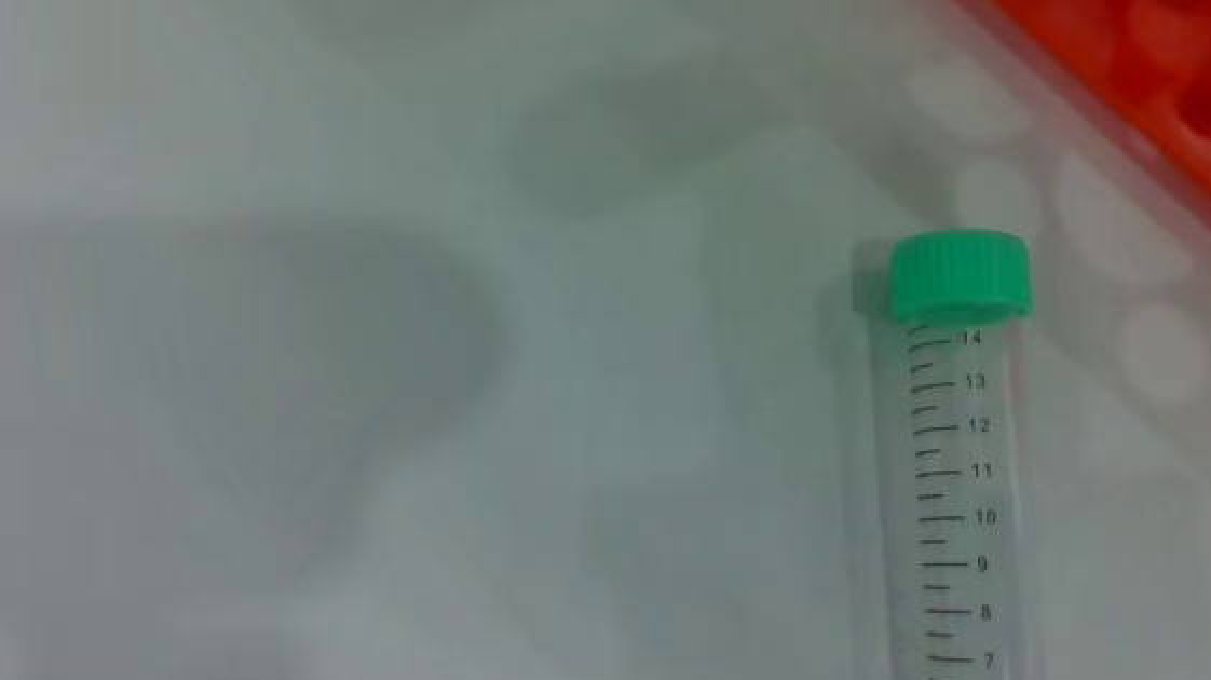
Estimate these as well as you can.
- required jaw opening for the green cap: 2 cm
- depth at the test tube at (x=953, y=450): 19 cm
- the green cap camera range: 19 cm
